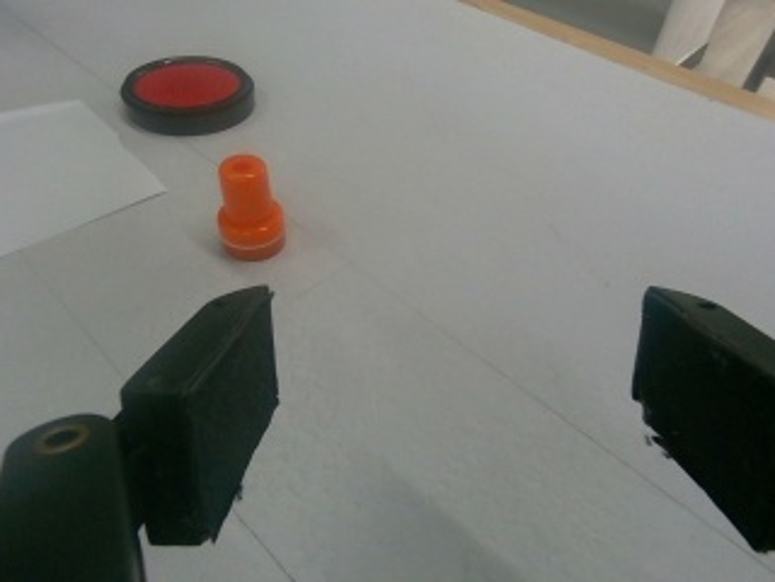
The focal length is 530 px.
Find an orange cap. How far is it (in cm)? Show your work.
Location: (250, 217)
Edges: (251, 156), (251, 260)
Size in pixels = 260 - 156 = 104 px
True size ≈ 4.1 cm
Distance from the camera = focal length * true size / size in pixels = 530 * 4.1 / 104 = 20.9 cm
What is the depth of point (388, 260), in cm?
22.1
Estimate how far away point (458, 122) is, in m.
0.31
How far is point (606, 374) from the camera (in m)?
0.19
